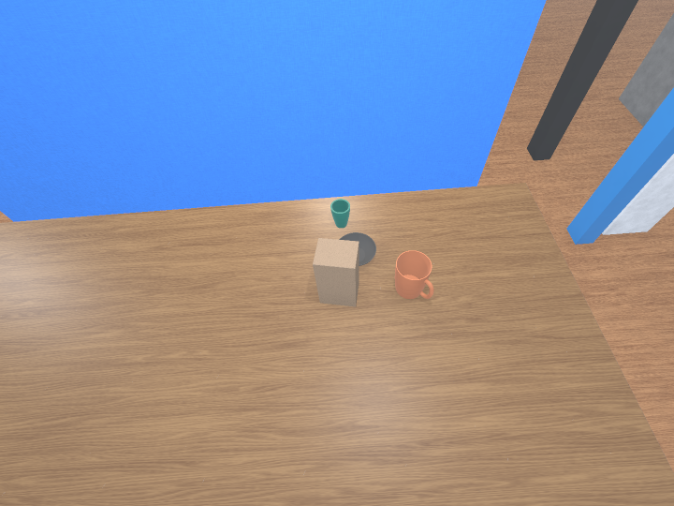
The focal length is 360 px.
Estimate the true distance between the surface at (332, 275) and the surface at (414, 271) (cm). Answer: 24cm
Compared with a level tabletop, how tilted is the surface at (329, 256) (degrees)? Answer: 0°
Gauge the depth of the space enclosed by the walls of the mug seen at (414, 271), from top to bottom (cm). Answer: 10cm
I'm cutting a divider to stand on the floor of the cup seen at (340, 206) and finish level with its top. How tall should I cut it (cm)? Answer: 7cm
